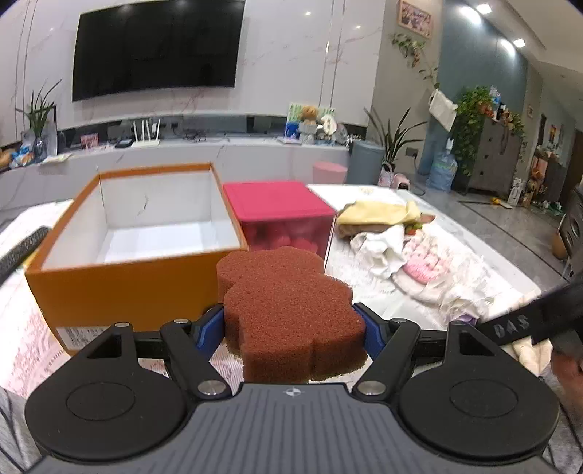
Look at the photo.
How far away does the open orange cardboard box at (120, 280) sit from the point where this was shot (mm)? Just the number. 188
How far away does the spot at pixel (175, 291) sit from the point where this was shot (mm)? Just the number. 214
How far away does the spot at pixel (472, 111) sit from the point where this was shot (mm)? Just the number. 2129
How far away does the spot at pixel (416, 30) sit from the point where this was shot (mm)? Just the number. 1732
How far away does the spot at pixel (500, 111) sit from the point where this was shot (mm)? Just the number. 2279
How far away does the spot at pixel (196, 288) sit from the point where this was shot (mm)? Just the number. 222
